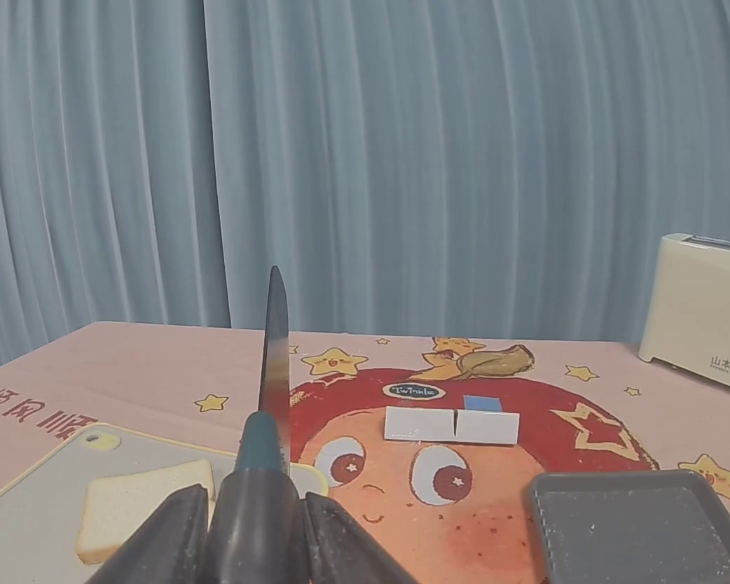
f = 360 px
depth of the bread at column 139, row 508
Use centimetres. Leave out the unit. 19.0
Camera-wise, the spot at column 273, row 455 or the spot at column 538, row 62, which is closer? spot at column 273, row 455
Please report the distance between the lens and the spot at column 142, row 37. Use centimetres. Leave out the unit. 88.8
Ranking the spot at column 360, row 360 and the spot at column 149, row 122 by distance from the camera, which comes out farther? spot at column 149, row 122
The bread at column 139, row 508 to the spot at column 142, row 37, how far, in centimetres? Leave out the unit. 132.4
